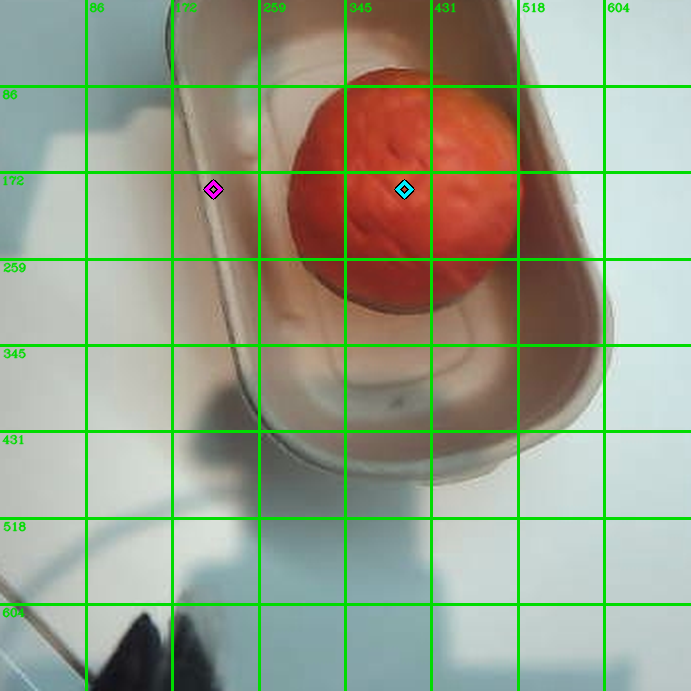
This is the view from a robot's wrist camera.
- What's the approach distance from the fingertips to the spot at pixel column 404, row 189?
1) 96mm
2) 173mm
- 2) 173mm
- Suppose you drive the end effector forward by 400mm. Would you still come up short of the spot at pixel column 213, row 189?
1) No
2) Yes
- 1) No
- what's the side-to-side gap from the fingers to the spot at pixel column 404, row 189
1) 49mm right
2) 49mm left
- 1) 49mm right
